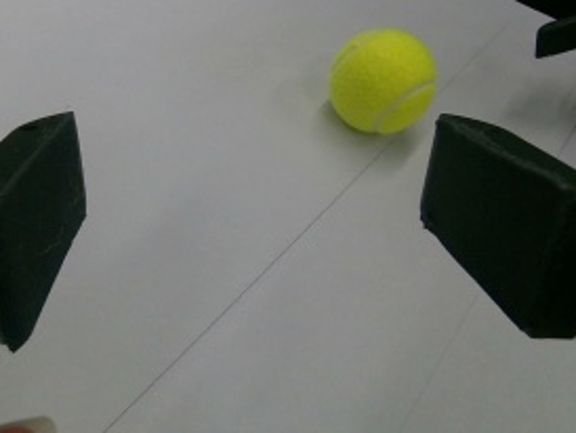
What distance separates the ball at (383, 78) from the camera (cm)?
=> 26.9 centimeters
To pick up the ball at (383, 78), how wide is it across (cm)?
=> 6.1 centimeters
